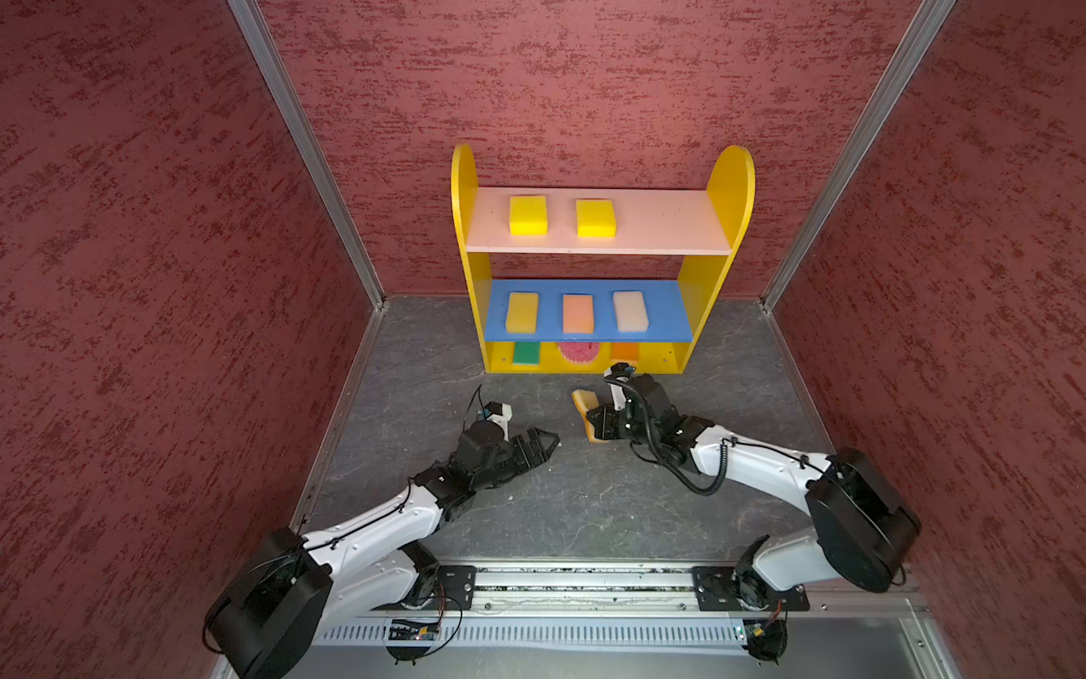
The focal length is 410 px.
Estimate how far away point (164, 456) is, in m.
0.586
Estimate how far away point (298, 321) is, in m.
0.891
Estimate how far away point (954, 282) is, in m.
0.700
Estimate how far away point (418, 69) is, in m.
0.797
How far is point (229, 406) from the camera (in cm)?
70.2
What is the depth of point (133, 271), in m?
0.543
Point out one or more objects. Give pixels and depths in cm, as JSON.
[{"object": "smiley face sponge", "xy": [575, 353], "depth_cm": 104.8}, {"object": "dark yellow sponge", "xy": [522, 315], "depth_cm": 98.0}, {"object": "green yellow sponge", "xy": [526, 353], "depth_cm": 107.1}, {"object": "pale pink sponge", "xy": [631, 310], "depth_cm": 99.1}, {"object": "salmon pink sponge", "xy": [578, 309], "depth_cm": 98.3}]
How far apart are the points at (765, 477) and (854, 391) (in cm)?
56.9
